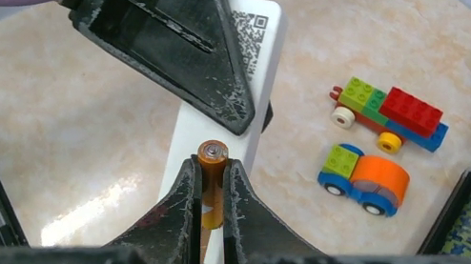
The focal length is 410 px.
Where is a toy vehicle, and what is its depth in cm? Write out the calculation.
Location: (362, 176)
Opposite edges: (326, 159), (403, 198)
Apparent span = sqrt((403 - 326)^2 + (198 - 159)^2) = 86 px
Real span ≈ 9.2 cm
Distance from the camera = focal length * real span / apparent span = 410 * 9.2 / 86 = 43.9 cm
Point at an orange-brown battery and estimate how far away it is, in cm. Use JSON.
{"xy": [211, 154], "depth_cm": 13.7}
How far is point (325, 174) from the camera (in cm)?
48.1
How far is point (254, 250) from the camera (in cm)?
7.4
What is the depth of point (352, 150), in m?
0.489
